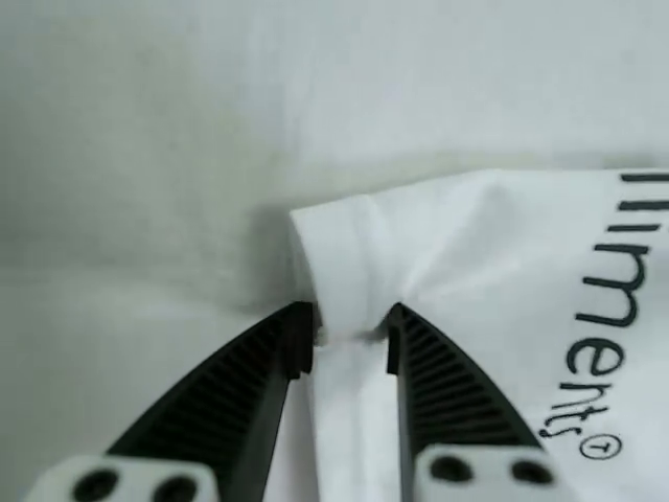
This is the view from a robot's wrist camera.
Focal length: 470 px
From the lens, the spot at (x=586, y=395) is about 15.7cm away.
The camera is separated from the spot at (x=468, y=192) by 12.6cm.
Measured from the camera, the spot at (x=134, y=298) is 13.8cm away.
The spot at (x=159, y=19) appears at a camera distance of 10.4cm.
In this image, the depth of the spot at (x=520, y=166) is roughly 12.7cm.
